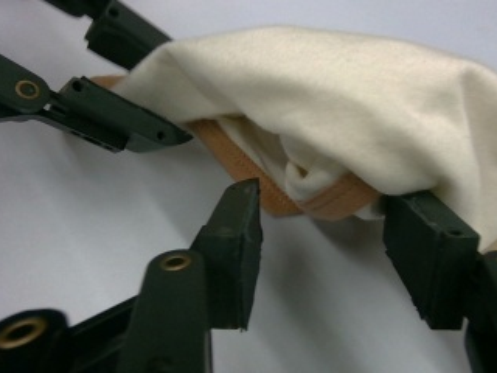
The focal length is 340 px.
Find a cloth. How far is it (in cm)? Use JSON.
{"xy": [353, 117], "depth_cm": 8.8}
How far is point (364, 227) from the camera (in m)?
0.15
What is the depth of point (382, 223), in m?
0.15
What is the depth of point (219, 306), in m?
0.07
